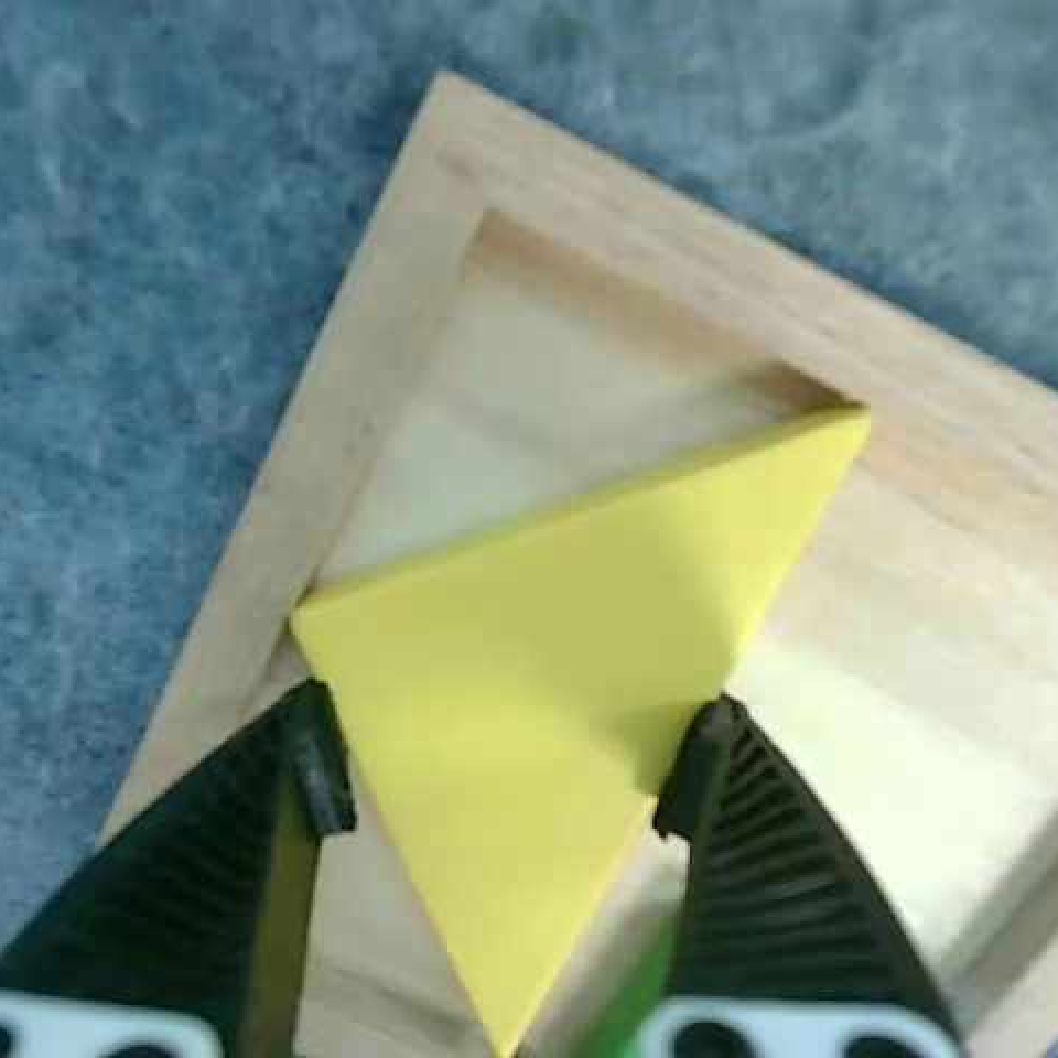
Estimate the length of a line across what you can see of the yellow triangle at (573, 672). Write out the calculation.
True size ≈ 3.8 cm
Endpoints: (389, 567), (681, 734)
Size in pixels = √((681 - 389)² + (734 - 567)²) = 336 px
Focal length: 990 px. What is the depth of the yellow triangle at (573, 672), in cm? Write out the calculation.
Depth = focal length × true size / size in pixels = 990 × 3.8 / 336 = 11.2 cm
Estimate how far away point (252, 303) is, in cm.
11.0
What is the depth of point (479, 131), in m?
0.10
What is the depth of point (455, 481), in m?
0.11
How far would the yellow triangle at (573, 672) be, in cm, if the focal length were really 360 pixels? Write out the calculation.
Depth = focal length × true size / size in pixels = 360 × 3.8 / 336 = 4.1 cm
